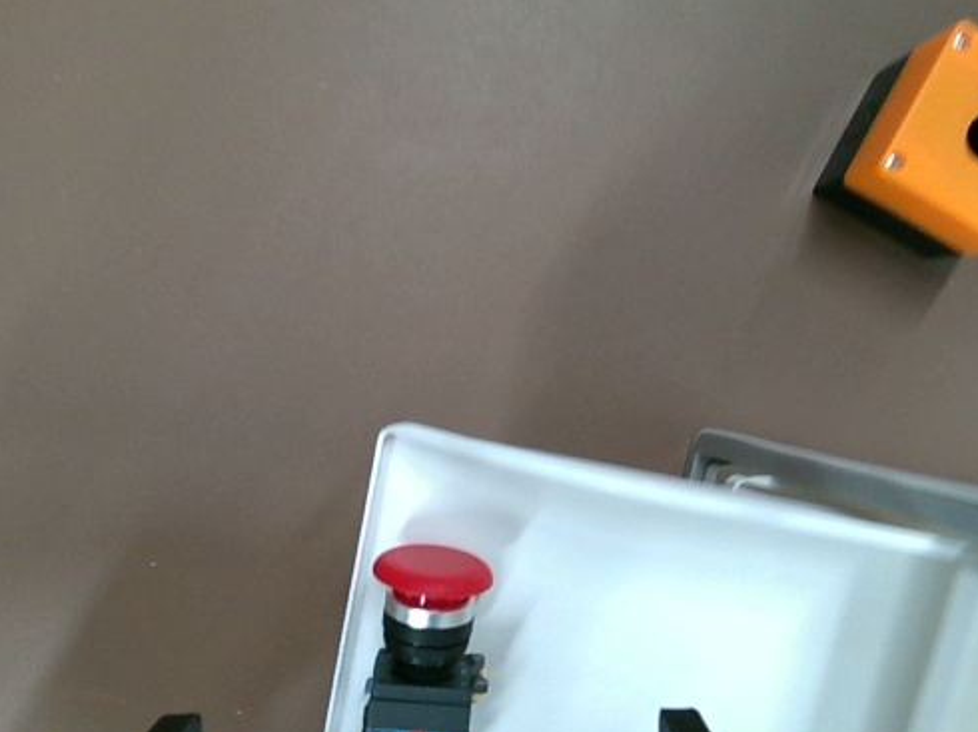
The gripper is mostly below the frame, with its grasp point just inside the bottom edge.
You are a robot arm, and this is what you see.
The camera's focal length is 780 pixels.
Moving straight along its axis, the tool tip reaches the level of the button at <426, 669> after 3.2 in.
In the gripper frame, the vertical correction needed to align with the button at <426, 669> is 0.9 in down.
